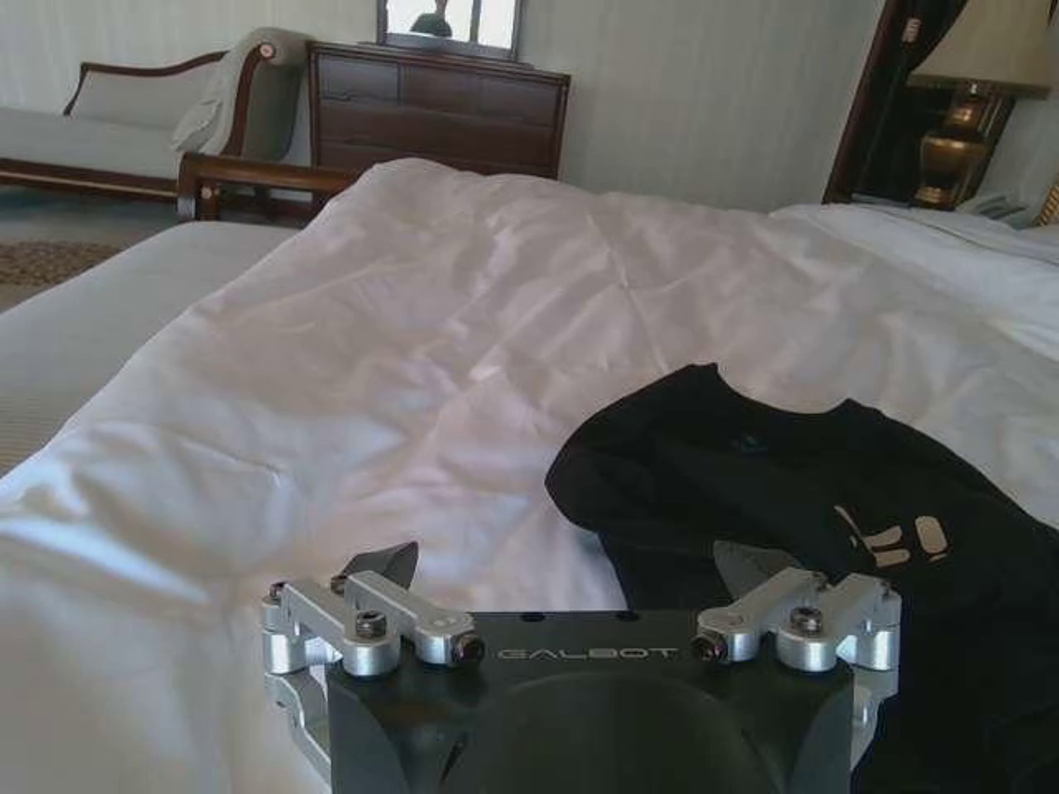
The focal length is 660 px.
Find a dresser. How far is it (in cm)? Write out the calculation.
Pixel: (384, 103)
Endpoints: (311, 107), (564, 116)
Size in pixels = √((564 - 311)² + (116 - 107)²) = 253 px
Physical size ≈ 111.9 cm
Depth = focal length × physical size / size in pixels = 660 × 111.9 / 253 = 291.9 cm
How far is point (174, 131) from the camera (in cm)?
279.6
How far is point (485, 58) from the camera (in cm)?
293.9
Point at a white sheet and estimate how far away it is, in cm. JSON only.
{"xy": [381, 389], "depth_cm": 54.2}
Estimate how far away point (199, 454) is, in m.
0.396
